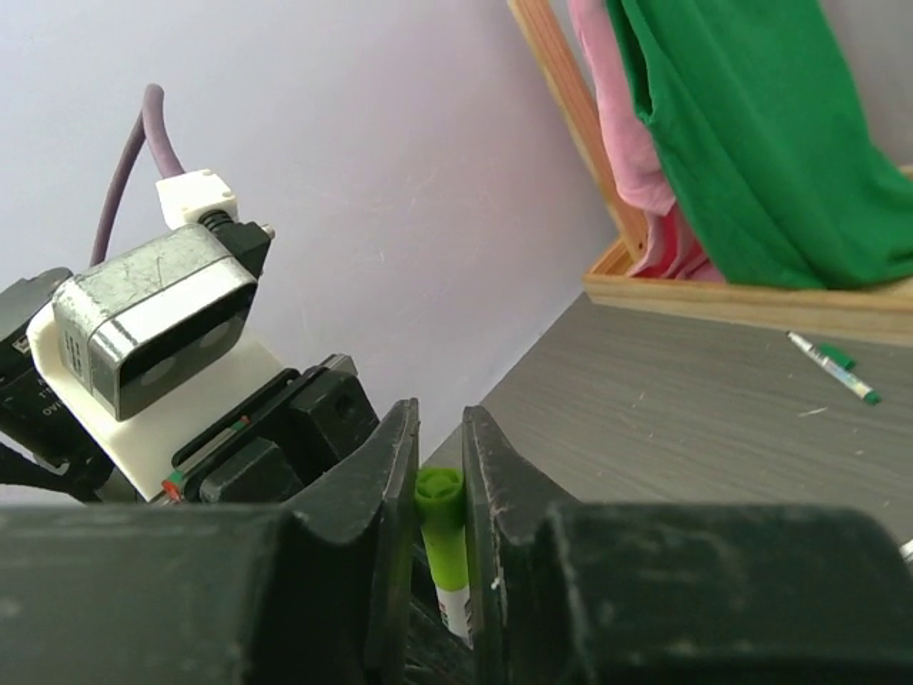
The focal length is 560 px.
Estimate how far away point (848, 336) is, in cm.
58.0
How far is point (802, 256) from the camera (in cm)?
57.9
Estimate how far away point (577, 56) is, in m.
0.728
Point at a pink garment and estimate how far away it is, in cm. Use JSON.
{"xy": [674, 256], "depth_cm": 74.1}
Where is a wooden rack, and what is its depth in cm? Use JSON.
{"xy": [876, 314], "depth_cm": 53.9}
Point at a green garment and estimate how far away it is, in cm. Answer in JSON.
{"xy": [746, 100], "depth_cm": 48.4}
